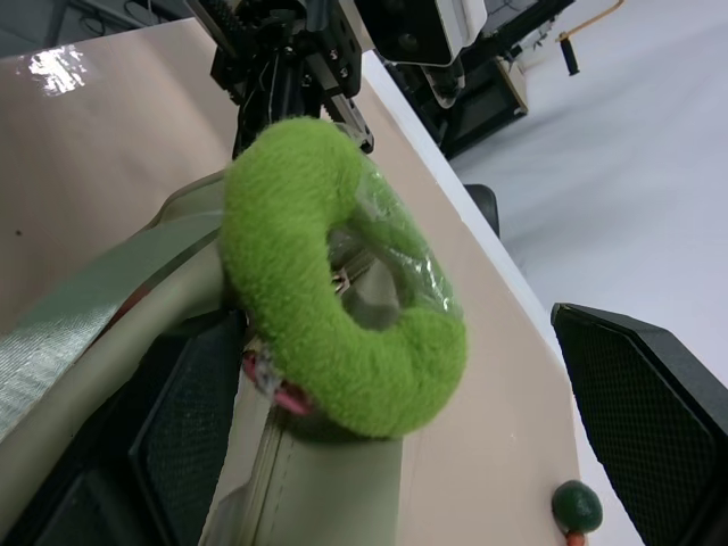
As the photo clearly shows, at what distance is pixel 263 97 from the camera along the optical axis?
17.4cm

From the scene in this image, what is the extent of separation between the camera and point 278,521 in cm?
9.5

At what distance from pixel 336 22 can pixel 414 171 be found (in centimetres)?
50.2

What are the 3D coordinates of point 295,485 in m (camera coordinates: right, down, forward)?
(-0.014, 0.047, 0.098)

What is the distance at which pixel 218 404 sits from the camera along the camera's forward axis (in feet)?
0.259

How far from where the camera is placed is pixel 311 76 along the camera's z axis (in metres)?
0.184

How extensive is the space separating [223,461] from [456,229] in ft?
2.180

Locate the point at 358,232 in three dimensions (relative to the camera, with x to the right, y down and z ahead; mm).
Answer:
(0, -9, 109)

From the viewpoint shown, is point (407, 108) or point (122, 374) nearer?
point (122, 374)

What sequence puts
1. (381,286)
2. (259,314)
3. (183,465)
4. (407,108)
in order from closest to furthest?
(183,465)
(259,314)
(381,286)
(407,108)

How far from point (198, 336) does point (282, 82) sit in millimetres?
129

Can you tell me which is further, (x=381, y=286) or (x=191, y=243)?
(x=381, y=286)

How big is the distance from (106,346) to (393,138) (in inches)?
24.31

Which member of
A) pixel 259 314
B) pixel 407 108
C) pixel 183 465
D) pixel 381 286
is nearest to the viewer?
pixel 183 465

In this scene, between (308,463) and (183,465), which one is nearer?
(183,465)

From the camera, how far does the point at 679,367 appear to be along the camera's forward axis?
0.066m

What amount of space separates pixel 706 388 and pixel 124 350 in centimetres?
9.0

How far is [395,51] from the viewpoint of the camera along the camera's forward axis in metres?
0.191

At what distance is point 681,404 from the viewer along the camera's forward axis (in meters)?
0.063

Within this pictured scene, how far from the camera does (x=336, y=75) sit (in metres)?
0.184

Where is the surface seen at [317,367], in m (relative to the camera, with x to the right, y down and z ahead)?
(-0.008, 0.019, 0.090)

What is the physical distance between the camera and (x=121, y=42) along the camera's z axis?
30.3cm

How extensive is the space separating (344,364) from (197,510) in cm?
3.6
